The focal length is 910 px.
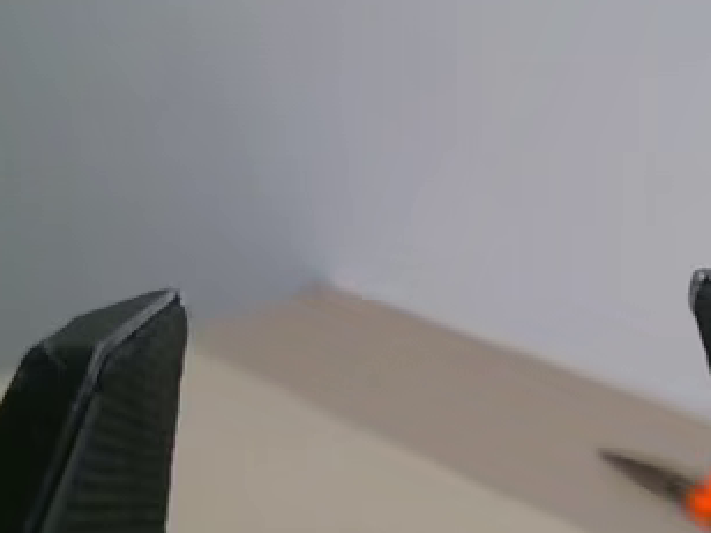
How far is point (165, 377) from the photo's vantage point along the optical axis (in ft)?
0.29

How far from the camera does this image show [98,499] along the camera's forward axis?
0.226 feet

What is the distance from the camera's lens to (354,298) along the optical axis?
0.88 meters

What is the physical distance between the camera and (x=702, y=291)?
10.1 cm

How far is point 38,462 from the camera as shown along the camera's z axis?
6.4 centimetres

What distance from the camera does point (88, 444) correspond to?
0.07 m

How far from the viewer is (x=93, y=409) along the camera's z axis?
0.07 meters

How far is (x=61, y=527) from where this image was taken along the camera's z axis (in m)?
0.06

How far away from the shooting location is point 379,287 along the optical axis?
2.804 ft
